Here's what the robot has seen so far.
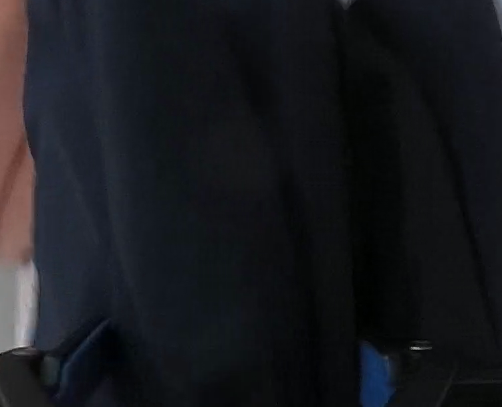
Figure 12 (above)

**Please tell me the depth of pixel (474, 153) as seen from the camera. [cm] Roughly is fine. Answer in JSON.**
{"value_cm": 12}

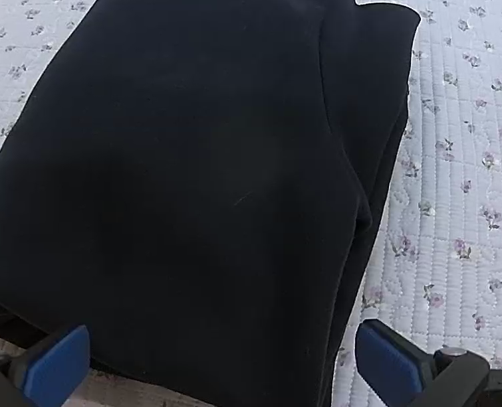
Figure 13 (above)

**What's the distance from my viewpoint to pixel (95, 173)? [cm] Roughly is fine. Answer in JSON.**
{"value_cm": 28}

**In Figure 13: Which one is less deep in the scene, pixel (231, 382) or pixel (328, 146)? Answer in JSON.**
{"value": "pixel (231, 382)"}

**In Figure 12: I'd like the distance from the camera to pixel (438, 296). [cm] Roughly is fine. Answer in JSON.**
{"value_cm": 12}

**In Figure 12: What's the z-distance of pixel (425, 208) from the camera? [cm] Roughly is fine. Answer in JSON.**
{"value_cm": 13}

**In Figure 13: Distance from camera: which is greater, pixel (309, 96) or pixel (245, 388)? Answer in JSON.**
{"value": "pixel (309, 96)"}

